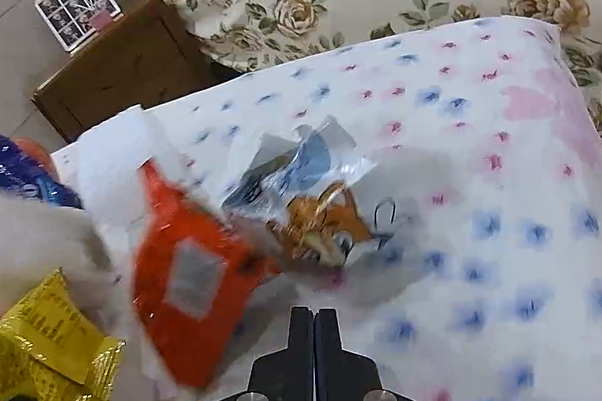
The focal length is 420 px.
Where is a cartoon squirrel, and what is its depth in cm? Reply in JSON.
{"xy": [322, 231], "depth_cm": 13.8}
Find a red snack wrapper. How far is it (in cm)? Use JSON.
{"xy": [197, 273], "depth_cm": 14.0}
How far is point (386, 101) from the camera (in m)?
0.215
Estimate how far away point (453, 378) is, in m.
0.111
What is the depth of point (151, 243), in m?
0.140
